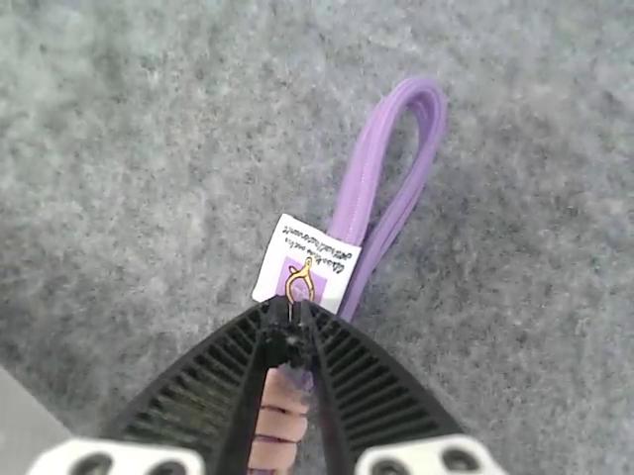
Of pixel [292, 348] and pixel [265, 178], which lies nearer to the camera?
pixel [292, 348]
Pixel [378, 258]: less than 3.6 inches from camera? Return a boolean.
false
If I'm looking through this camera, how far away is pixel [288, 146] (inches)? Leave out the unit.
5.6
